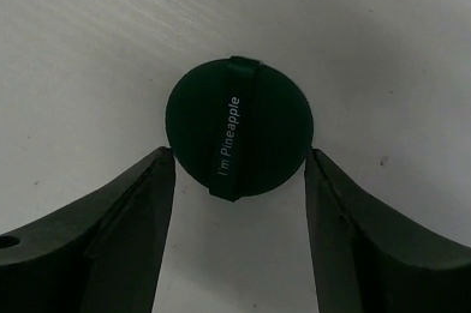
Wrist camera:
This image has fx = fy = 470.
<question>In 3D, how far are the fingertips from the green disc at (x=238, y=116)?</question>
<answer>1.6 cm</answer>
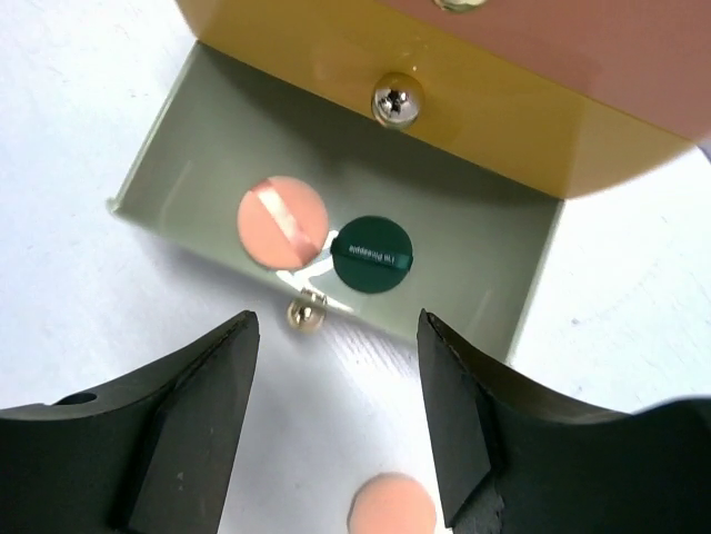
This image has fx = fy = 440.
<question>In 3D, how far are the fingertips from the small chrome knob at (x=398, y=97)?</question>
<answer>9.8 cm</answer>
